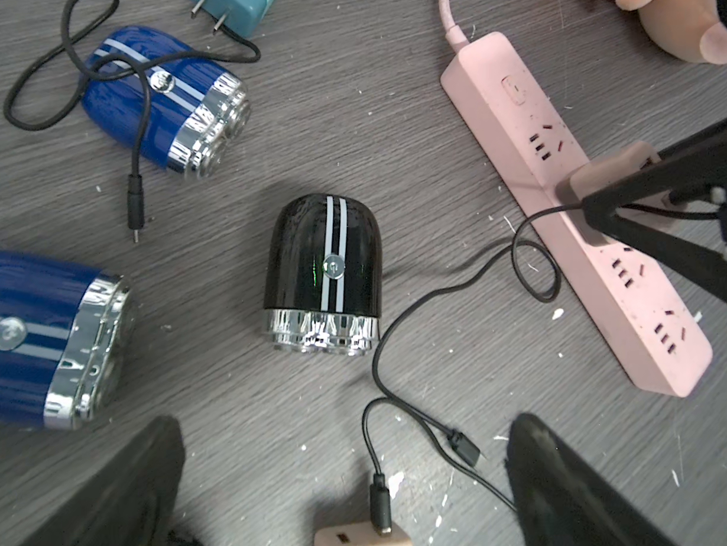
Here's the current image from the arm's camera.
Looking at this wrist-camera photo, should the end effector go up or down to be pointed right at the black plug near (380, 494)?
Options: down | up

down

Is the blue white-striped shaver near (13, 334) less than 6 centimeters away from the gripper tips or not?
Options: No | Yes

No

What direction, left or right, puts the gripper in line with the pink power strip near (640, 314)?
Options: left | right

right

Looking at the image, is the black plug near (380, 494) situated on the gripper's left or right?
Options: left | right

right

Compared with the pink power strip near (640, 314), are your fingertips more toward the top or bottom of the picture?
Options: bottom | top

bottom

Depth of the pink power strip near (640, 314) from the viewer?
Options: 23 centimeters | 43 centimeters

23 centimeters

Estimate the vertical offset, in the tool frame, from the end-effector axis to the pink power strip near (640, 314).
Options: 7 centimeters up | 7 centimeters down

7 centimeters down

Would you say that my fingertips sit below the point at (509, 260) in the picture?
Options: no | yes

yes

